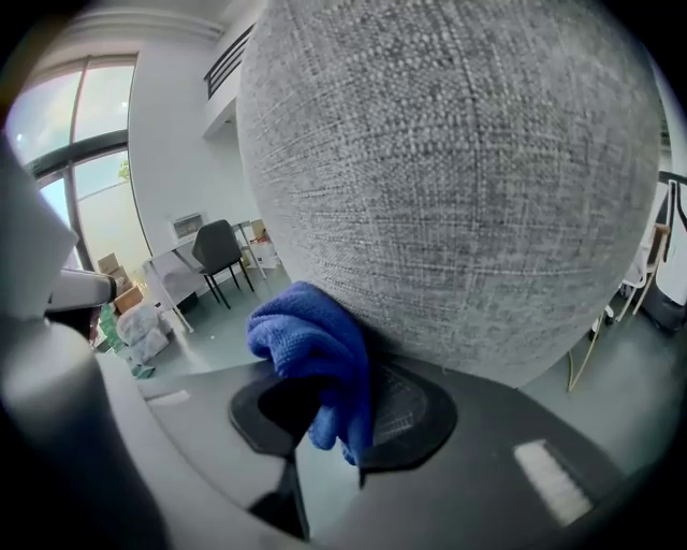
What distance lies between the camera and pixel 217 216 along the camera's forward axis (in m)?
2.231

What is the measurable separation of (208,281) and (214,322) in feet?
1.685

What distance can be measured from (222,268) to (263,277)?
2.227ft

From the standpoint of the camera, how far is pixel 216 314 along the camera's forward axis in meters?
1.380

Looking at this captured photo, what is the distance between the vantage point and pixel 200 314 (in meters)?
1.415

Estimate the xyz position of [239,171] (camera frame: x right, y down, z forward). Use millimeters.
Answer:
(-1982, -1852, 2410)

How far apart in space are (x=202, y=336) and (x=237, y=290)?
808 millimetres

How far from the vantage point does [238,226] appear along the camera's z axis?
1632mm

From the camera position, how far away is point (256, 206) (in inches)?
112.96

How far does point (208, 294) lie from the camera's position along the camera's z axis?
6.051 ft

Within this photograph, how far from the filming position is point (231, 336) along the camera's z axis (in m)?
1.069

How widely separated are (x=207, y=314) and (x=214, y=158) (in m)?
2.519

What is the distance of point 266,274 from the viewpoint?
213.9 centimetres

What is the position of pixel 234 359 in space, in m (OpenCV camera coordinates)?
(-0.746, 0.589, 0.874)

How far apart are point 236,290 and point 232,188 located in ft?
6.319

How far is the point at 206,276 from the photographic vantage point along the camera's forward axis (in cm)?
144.6

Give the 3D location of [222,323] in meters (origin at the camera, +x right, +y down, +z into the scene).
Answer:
(-1.129, 0.483, 1.228)
